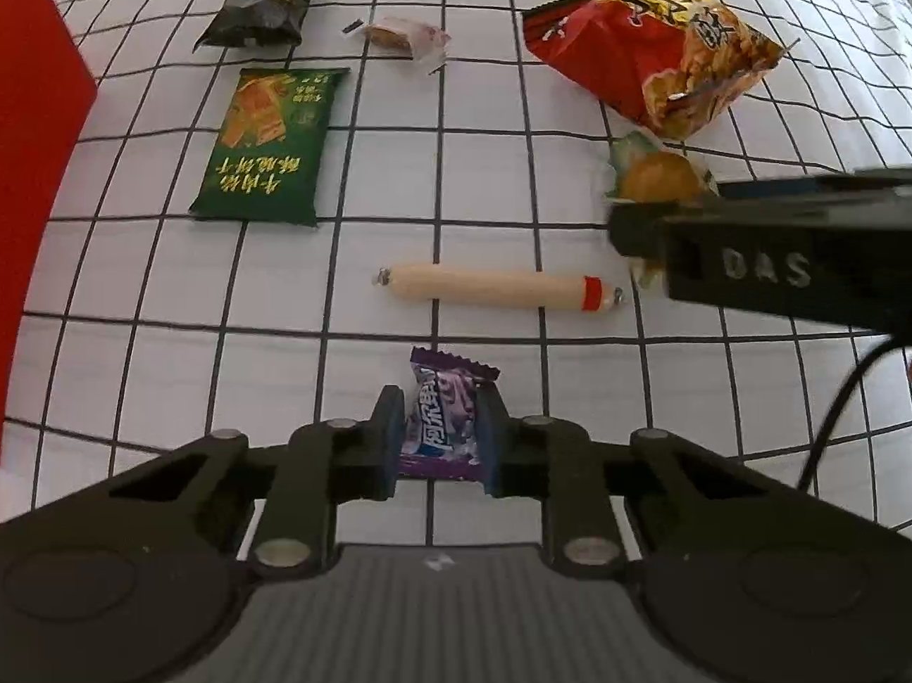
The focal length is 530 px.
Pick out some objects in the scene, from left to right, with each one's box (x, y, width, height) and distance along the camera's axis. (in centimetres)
green snack packet: [190, 68, 159, 158]; 19.6 cm
brown wrapped snack: [343, 16, 108, 59]; 22.8 cm
sausage stick: [376, 264, 247, 48]; 18.3 cm

